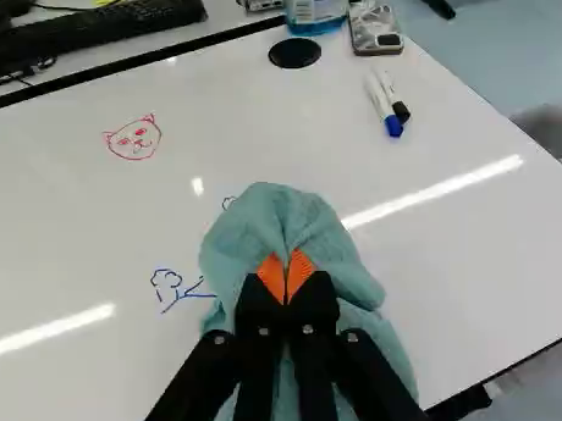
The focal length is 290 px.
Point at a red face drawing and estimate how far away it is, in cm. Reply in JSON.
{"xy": [135, 142], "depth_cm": 41.1}
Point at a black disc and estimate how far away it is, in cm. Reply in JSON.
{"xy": [295, 53], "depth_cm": 49.3}
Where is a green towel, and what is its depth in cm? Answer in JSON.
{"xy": [243, 232], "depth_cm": 17.6}
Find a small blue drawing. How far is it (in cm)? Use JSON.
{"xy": [167, 282], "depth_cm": 29.8}
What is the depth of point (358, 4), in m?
0.545
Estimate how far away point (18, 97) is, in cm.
49.1
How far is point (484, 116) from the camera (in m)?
0.386
